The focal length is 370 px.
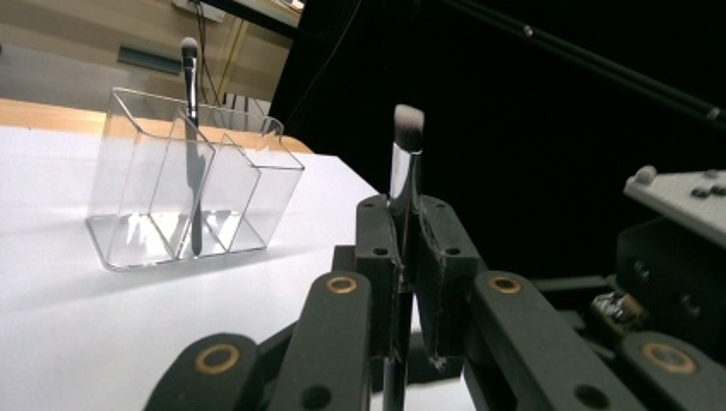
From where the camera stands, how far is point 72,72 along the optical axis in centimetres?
174.7

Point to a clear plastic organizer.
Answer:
(184, 190)

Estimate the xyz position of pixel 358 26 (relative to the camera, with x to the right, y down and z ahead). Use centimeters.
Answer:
(-1.7, -62.7, 129.7)

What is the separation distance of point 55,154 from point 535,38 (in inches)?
40.07

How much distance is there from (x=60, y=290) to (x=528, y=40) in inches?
41.95

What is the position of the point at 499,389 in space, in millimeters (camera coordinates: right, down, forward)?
(25, 35, 69)

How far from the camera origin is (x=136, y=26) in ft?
3.99

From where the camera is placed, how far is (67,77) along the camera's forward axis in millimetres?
1683

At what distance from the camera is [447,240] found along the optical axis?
85mm

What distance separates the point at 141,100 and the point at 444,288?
245 mm

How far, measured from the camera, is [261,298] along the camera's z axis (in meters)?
0.28

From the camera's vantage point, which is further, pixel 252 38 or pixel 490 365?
pixel 252 38

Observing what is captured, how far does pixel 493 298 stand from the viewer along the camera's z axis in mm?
68

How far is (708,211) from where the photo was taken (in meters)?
0.13

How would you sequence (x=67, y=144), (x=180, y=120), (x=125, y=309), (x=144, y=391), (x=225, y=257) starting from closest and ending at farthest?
(x=144, y=391) < (x=125, y=309) < (x=180, y=120) < (x=225, y=257) < (x=67, y=144)

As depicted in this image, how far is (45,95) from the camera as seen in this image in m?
1.49

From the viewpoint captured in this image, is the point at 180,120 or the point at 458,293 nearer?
the point at 458,293

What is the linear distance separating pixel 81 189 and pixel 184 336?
15.7cm
